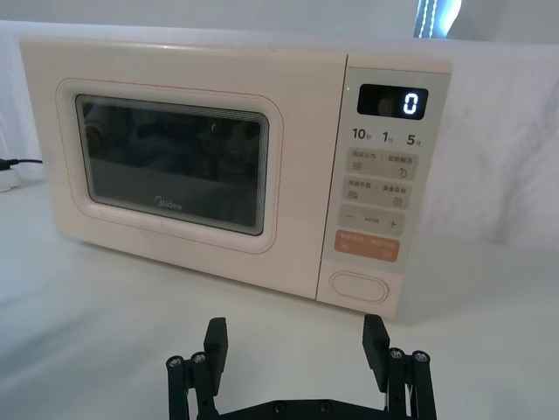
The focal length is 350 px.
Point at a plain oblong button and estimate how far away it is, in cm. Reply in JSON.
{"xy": [359, 287], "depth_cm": 34.1}
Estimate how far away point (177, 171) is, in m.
0.37
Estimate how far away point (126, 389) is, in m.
0.26
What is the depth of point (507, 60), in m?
0.53
